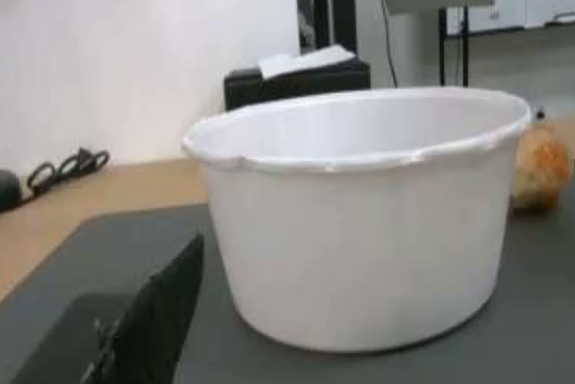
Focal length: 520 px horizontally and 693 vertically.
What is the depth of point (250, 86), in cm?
67.6
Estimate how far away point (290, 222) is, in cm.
26.7
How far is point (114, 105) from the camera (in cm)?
77.4
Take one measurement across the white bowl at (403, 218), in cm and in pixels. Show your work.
Actual span ≈ 17.9 cm
Opposite edges: (216, 233), (508, 210)
Span in the image = √((508 − 216)² + (233 − 210)²) = 293 px
